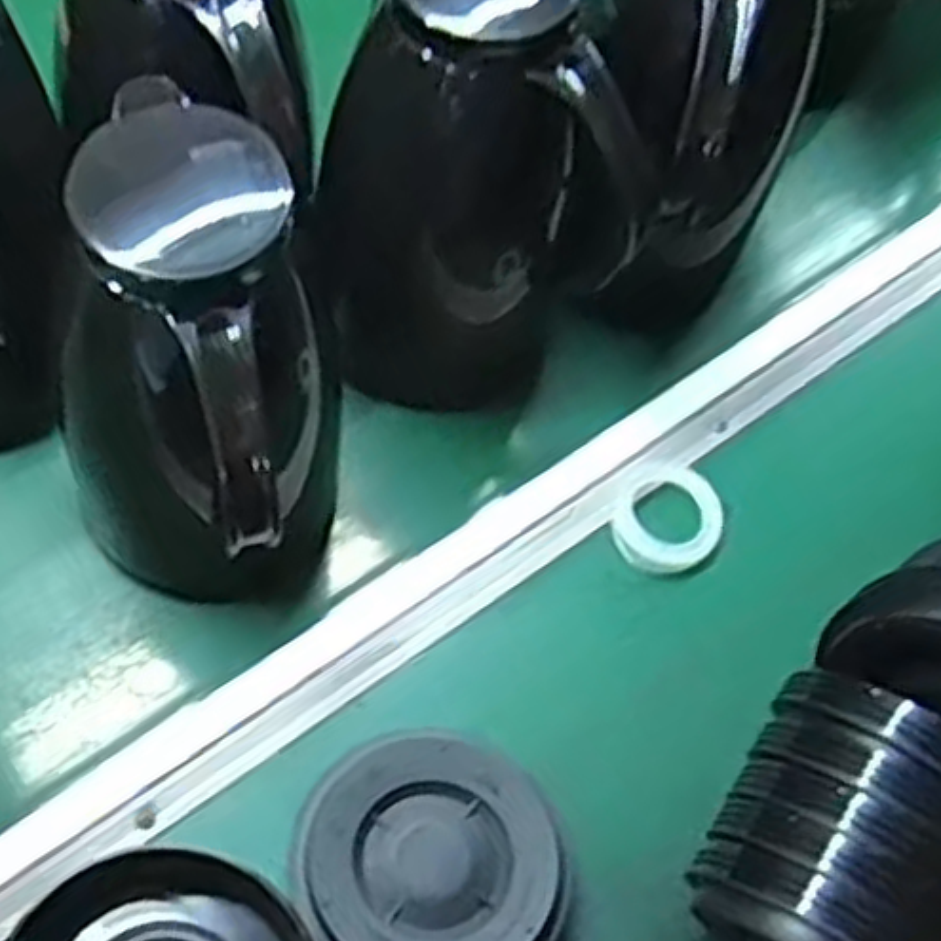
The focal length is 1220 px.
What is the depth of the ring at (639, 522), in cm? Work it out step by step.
Edges: (606, 522), (727, 522)
Actual size ≈ 6.2 cm
Size in pixels = 727 - 606 = 121 px
Depth = focal length × actual size / size in pixels = 1220 × 6.2 / 121 = 62.5 cm
